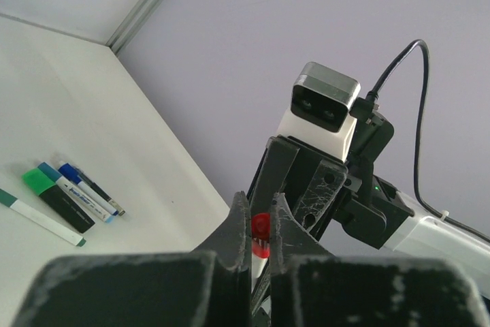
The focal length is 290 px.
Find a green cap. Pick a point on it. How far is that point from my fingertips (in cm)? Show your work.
Where the fingertips would meet: at (263, 199), depth ≈ 14.9 cm
Green cap: at (37, 180), depth ≈ 37.6 cm
Forward = object depth − fingertip depth = 37.6 − 14.9 = 22.7 cm
Right of the fingertips ≈ -29.6 cm
Down from the fingertips ≈ 0.2 cm
Distance = √(forward² + right² + down²) = √(22.7² + (-29.6)² + 0.2²) = 37.3 cm
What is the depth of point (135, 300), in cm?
3.1
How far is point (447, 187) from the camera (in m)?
0.645
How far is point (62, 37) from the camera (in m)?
0.629
